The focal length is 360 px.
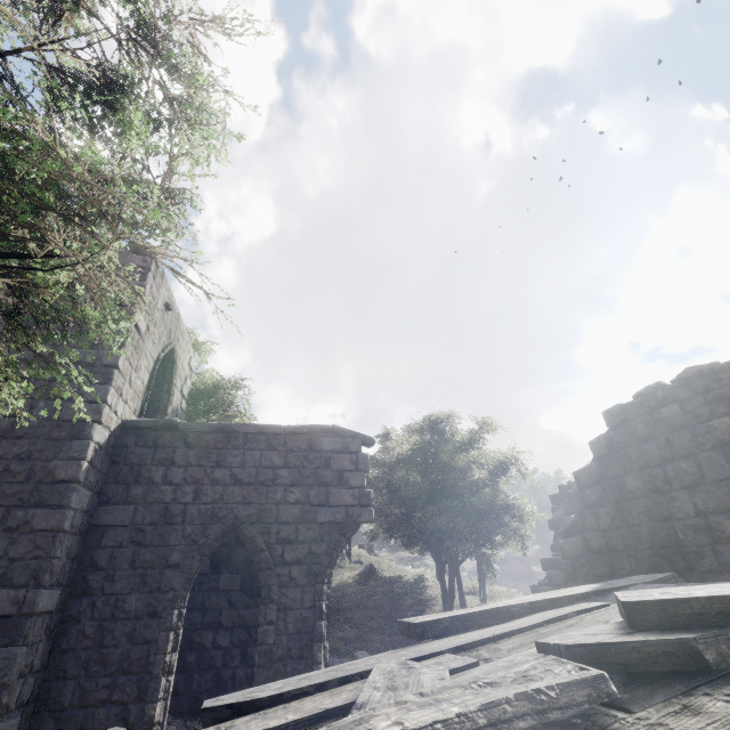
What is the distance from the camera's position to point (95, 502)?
7648 mm

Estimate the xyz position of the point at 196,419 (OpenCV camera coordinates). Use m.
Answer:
(-6.74, 2.17, 14.62)

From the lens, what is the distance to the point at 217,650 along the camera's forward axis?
9219 mm

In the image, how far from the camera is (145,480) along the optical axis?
8.15m

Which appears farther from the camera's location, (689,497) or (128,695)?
(128,695)

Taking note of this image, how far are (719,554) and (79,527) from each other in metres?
11.0

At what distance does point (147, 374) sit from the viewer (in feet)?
32.7

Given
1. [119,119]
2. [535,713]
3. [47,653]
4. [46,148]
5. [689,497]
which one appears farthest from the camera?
[47,653]

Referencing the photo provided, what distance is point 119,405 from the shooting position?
27.6 feet

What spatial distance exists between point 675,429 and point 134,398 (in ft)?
37.6

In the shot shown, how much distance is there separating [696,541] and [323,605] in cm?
681

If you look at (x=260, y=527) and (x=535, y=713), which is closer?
(x=535, y=713)

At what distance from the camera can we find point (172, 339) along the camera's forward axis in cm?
1183

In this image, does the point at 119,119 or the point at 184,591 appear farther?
the point at 184,591

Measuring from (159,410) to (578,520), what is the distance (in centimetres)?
1186

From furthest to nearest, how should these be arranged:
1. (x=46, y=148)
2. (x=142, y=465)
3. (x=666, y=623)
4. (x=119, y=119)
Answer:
(x=142, y=465) → (x=119, y=119) → (x=666, y=623) → (x=46, y=148)

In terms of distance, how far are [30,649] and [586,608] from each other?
8.24 meters

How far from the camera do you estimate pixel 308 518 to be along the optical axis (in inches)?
334

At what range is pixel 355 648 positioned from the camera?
1558 centimetres

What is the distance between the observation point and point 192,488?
27.1 feet

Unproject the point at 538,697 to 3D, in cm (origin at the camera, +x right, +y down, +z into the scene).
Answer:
(62, 119, 131)

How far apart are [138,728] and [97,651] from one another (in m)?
1.47

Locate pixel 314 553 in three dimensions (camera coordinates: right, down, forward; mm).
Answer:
(-1135, 4222, 8164)
